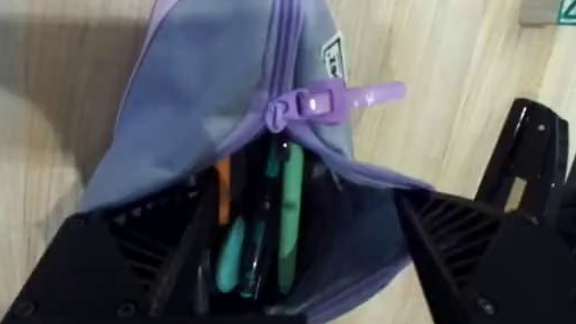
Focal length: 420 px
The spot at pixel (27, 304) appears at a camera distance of 10.8 centimeters.
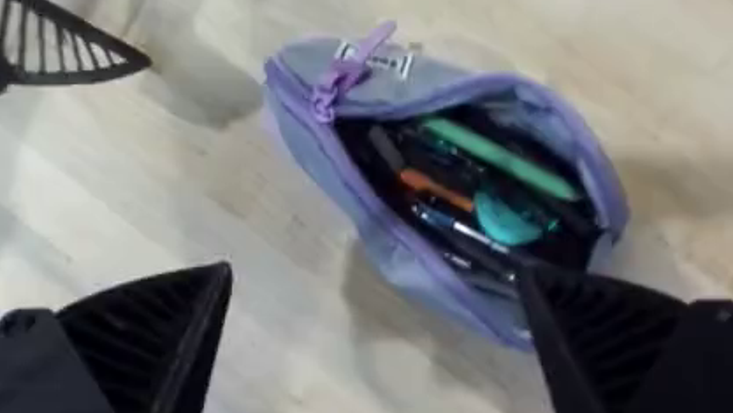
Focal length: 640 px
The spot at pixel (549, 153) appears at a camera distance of 34.5 centimeters.
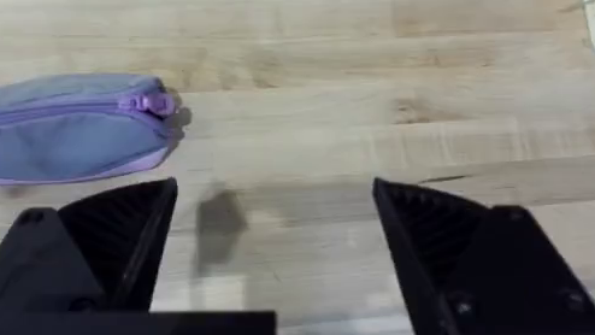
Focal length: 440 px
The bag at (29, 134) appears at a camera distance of 31.5 centimeters.
